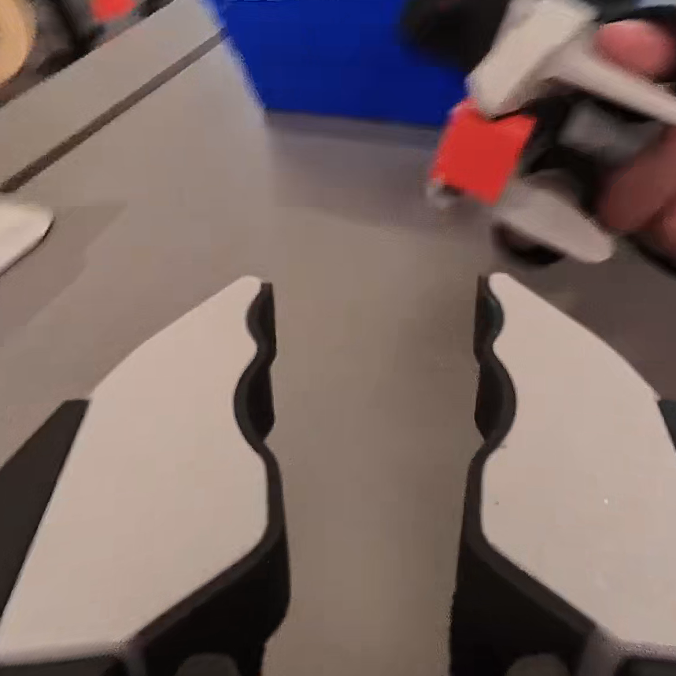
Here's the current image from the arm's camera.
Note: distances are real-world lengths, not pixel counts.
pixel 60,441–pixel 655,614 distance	0.075 meters
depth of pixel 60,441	0.088 meters
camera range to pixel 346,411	0.305 meters
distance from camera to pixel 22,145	0.621 meters
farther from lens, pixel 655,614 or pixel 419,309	pixel 419,309
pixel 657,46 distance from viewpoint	0.188 meters
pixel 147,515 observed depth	0.076 meters
